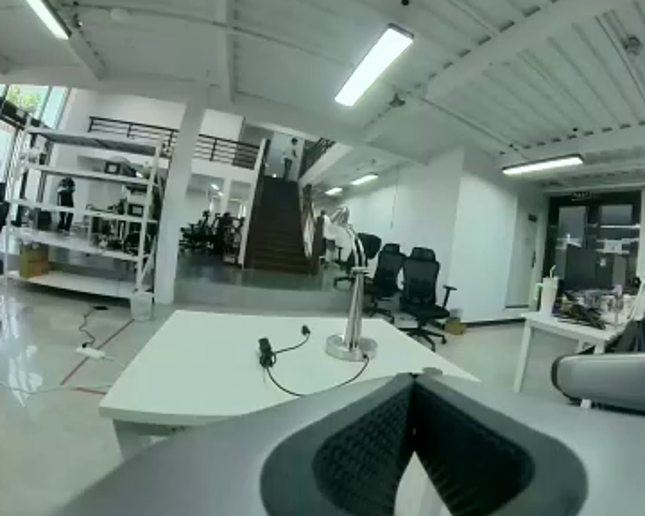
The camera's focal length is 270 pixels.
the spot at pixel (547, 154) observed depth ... 9 feet.
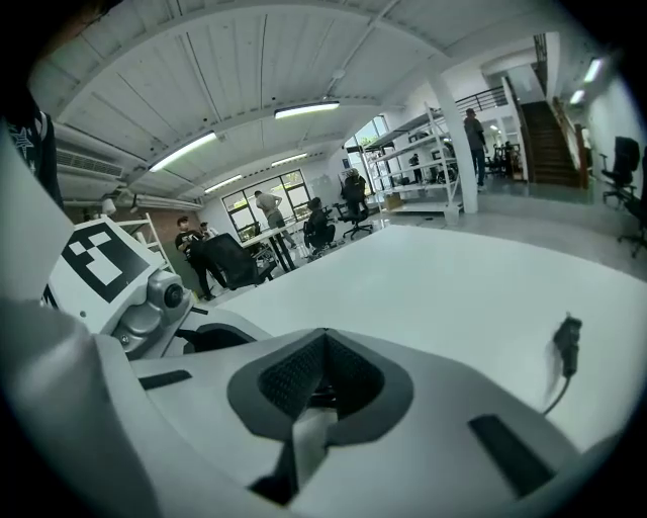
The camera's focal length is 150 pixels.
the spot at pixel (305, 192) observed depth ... 16 feet.
